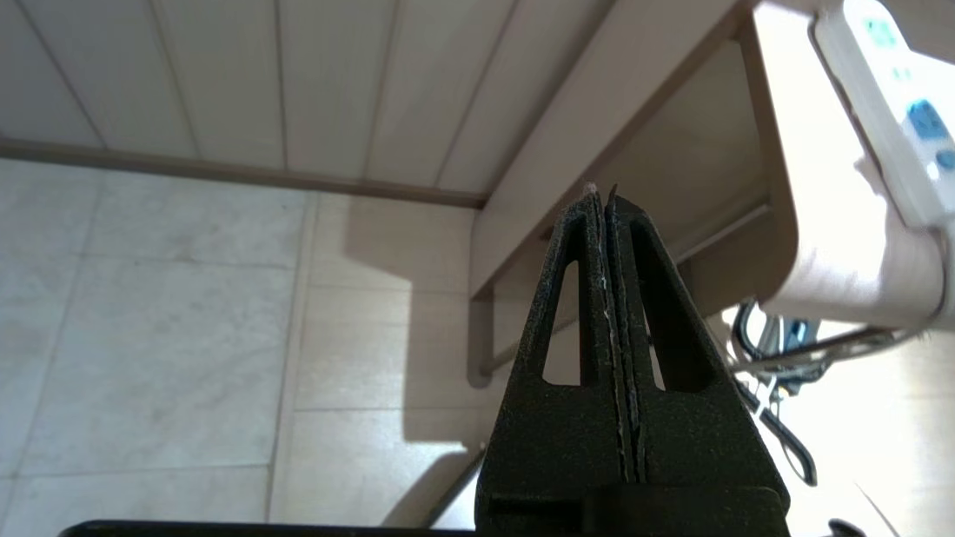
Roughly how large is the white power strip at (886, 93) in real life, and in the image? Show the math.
Actual size ≈ 16.4 cm
Edge pixels: (841, 2), (950, 223)
Apparent size = √((950 - 841)² + (223 - 2)²) = 246 px
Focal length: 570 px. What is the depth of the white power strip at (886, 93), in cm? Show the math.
Depth = focal length · actual size / apparent size = 570 · 16.4 / 246 = 38.0 cm
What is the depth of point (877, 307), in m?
0.370
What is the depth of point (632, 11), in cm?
53.9
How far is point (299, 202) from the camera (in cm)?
92.0
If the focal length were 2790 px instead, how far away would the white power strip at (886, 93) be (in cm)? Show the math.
Depth = focal length · actual size / apparent size = 2790 · 16.4 / 246 = 186.0 cm
